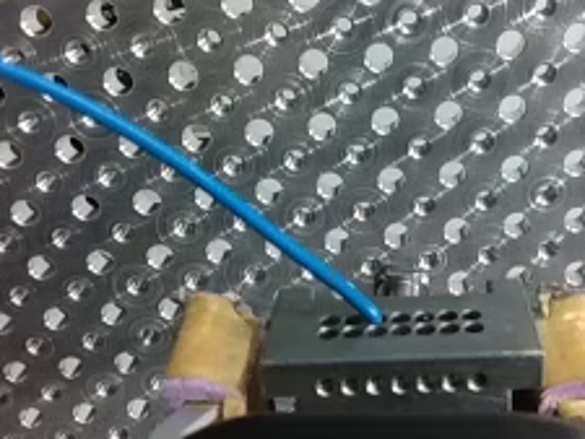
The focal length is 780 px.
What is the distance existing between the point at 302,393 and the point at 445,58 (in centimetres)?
14.9

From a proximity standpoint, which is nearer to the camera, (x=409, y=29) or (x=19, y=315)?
(x=409, y=29)

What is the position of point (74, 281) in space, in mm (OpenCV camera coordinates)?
(-73, 21, 276)

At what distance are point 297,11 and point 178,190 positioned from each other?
7.0 centimetres

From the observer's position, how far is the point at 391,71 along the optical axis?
0.24m

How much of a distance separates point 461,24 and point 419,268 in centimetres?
8.3

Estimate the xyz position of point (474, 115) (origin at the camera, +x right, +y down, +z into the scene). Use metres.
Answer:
(0.057, -0.033, 0.241)

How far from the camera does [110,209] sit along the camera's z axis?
0.868 ft

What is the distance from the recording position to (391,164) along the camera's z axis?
0.821 ft

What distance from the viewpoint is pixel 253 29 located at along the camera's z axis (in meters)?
0.24

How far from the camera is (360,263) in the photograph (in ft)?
0.87

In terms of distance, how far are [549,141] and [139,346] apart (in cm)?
15.8

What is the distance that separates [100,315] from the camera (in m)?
0.28

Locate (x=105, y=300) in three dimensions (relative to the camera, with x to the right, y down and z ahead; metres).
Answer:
(-0.064, 0.028, 0.279)

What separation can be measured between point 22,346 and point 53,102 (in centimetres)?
9.1

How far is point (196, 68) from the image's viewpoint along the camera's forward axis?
243 millimetres

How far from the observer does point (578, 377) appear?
106mm

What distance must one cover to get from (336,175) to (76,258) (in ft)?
0.30

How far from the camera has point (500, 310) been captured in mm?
115
